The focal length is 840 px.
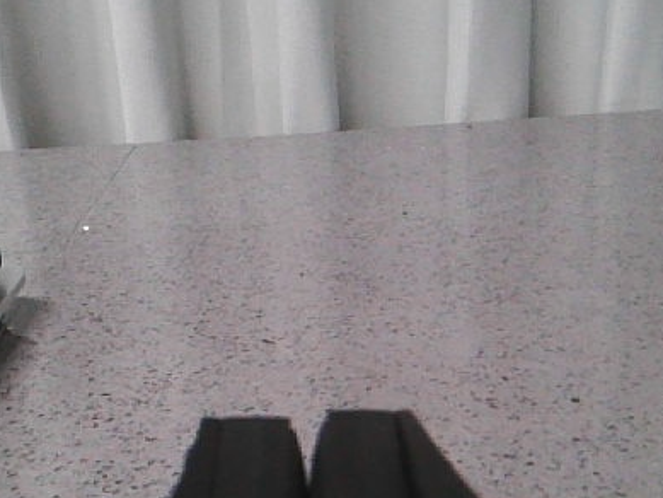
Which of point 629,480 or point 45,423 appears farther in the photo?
point 45,423

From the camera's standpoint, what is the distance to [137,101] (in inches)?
27.08

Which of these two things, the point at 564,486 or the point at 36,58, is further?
the point at 36,58

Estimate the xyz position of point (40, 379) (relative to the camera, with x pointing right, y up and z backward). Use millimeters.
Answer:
(-120, -54, -340)

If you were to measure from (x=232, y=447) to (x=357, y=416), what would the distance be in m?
0.018

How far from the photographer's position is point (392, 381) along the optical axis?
328mm

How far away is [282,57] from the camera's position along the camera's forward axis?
68.3 centimetres

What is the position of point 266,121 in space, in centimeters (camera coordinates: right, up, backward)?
(-5.5, 10.8, -70.9)

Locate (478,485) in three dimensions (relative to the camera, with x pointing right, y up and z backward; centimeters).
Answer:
(4.6, -7.4, -26.8)

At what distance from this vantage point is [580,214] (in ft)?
1.607

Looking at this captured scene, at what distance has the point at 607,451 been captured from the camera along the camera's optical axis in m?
0.284

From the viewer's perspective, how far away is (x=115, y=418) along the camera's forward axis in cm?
31.1

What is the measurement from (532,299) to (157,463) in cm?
19.1

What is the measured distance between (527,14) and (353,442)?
640mm

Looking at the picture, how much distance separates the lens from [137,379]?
13.27 inches

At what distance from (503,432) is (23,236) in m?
0.326

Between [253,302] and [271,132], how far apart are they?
33.6 cm

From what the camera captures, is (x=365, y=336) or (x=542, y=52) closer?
(x=365, y=336)

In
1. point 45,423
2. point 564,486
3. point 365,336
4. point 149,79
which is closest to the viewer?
point 564,486

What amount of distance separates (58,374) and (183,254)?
12.9cm

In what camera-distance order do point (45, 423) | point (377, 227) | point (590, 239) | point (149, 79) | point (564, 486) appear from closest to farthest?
point (564, 486), point (45, 423), point (590, 239), point (377, 227), point (149, 79)

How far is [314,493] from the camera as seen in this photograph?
0.093 m

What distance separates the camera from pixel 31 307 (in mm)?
405
